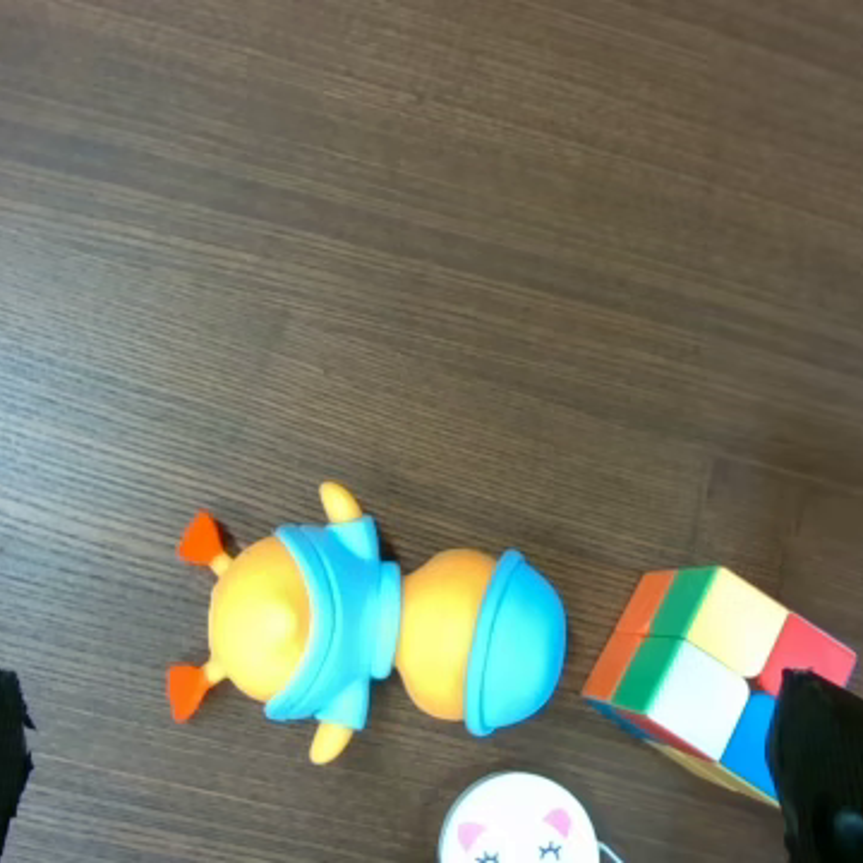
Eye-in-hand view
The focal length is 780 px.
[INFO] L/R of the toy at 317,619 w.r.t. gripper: left
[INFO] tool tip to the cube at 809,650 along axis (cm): 10.3
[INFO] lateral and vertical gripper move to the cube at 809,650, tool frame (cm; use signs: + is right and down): (11.9, 8.3)
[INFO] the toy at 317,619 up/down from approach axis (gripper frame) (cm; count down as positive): 6.5
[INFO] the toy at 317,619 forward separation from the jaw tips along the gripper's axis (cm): 9.5
